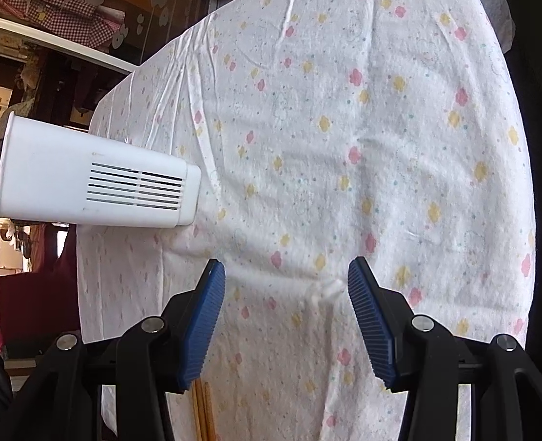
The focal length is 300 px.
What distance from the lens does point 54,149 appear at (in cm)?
14.0

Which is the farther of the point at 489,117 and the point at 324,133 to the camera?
the point at 324,133

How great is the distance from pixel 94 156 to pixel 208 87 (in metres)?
0.13

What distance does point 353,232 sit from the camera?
159 millimetres

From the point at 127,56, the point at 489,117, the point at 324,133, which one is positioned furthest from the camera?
the point at 127,56

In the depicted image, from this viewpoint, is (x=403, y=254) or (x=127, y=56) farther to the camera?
(x=127, y=56)

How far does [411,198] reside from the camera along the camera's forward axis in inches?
5.49

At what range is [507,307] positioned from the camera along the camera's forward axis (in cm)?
10.5

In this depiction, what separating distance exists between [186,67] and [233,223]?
7.02 inches

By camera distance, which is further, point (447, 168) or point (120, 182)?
point (120, 182)

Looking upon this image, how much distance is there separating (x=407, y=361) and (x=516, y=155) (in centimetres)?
11.2

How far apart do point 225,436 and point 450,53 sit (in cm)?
32.9

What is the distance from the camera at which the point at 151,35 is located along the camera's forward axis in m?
1.09

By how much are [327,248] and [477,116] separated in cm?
10.9

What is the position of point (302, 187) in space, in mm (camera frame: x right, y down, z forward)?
(19, -20, 180)

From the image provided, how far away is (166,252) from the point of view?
26.5 centimetres

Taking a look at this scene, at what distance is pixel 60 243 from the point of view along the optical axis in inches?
76.36

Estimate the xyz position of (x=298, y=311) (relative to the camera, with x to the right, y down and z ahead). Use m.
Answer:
(0.016, 0.055, 0.176)

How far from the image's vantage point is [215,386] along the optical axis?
22.2 centimetres

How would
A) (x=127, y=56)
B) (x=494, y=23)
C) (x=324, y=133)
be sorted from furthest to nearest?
(x=127, y=56) → (x=494, y=23) → (x=324, y=133)

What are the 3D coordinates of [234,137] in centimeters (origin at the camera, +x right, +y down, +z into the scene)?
(-2.8, -6.2, 22.0)

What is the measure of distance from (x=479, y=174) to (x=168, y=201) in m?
0.20

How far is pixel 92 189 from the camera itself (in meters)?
0.17
